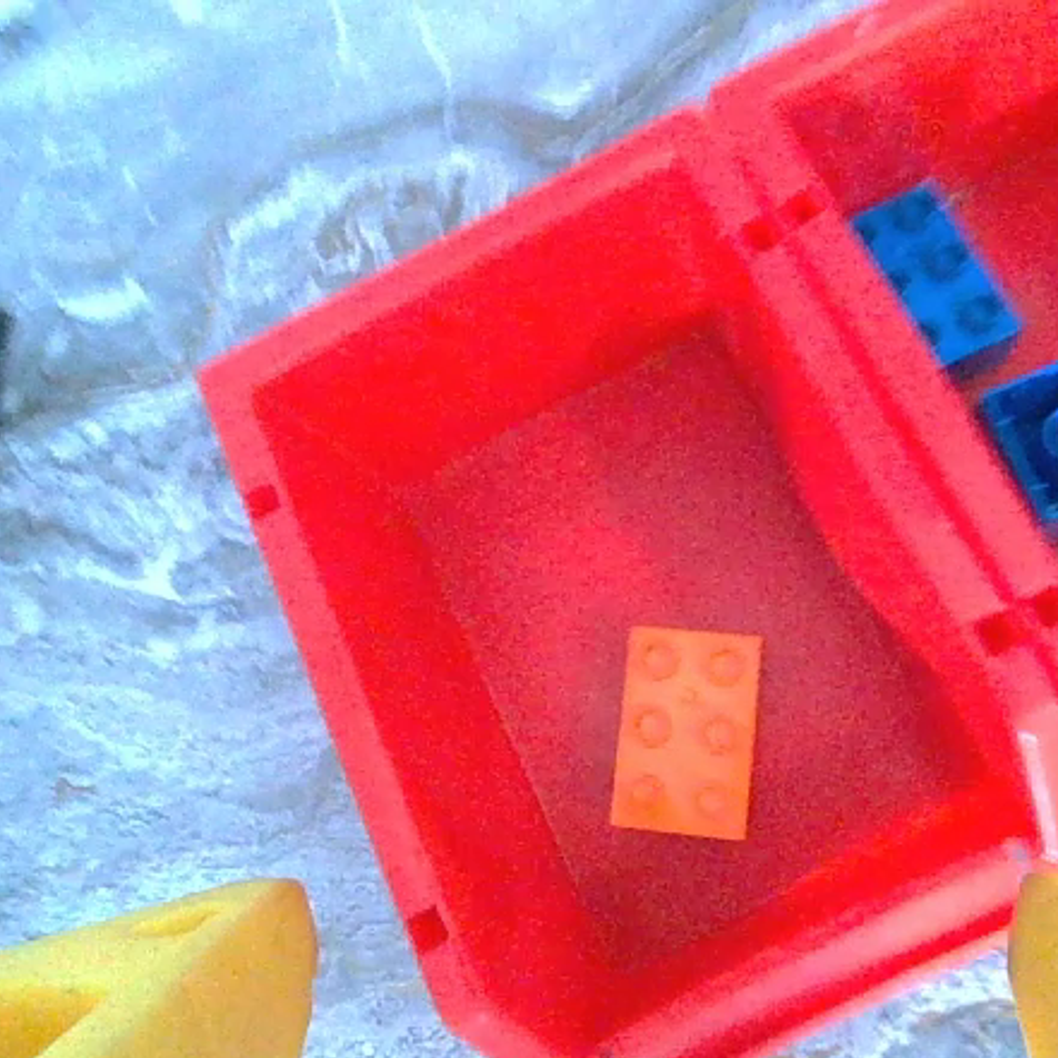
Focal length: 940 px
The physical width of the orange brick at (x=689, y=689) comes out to 3.2 cm.
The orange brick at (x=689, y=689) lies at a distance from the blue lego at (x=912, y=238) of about 12.8 cm.
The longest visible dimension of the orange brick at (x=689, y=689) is 4.7 cm.
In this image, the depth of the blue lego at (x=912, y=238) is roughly 23.9 cm.
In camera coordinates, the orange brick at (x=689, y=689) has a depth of 22.4 cm.
